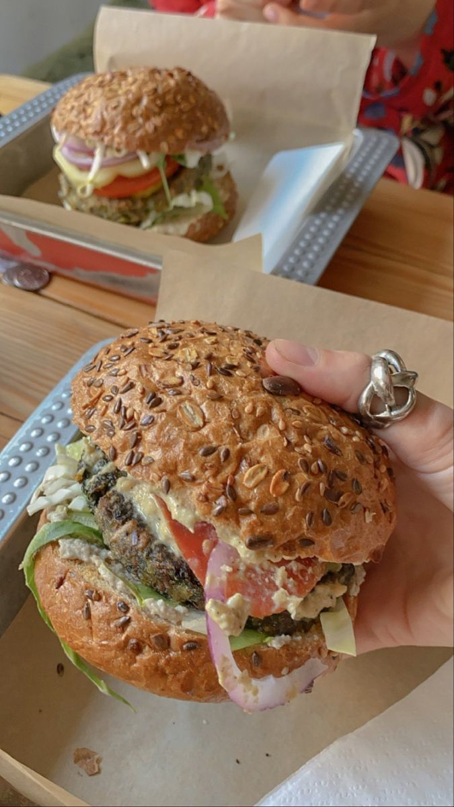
range to the burger at pixel 208,521 (mm)	293
the bottom bun at pixel 151,635 depth (mm)	302
d(the red onion slice at pixel 226,660, the second burger at pixel 145,152) (mm)	297
the top bun at pixel 237,442 observed depth (mm)	296
nearer to lens (the red onion slice at pixel 226,660 / the second burger at pixel 145,152)	red onion slice
the spot at pixel 249,183 distance to camera (mm)	588
the spot at pixel 63,512 z distance from camera (mm)	329
